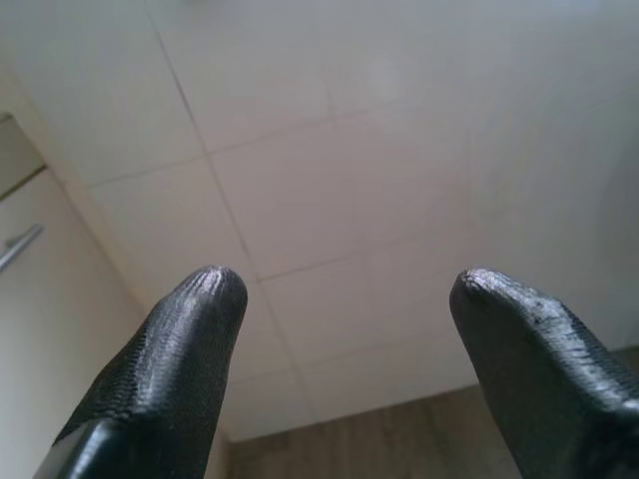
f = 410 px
- When you look at this photo, can you tell me which of the two, the spot at pixel 204,69 or the spot at pixel 239,306, is positioned farther away from the camera that took it?
= spot at pixel 204,69
- When you look at this photo, can you tell me which of the two, the spot at pixel 509,422 or the spot at pixel 402,299, is positioned farther away from the camera that took it?
= spot at pixel 402,299
- When you look at this photo, can you tell me which of the two, the spot at pixel 340,335 or the spot at pixel 320,421, is positioned farther away from the camera that took it?
= spot at pixel 320,421
- What is the depth value of the spot at pixel 352,359? In mm, please. Just the number.
= 861
- How far does the spot at pixel 320,421 sit from the spot at pixel 239,306? In mm, please. Just the number.
= 951
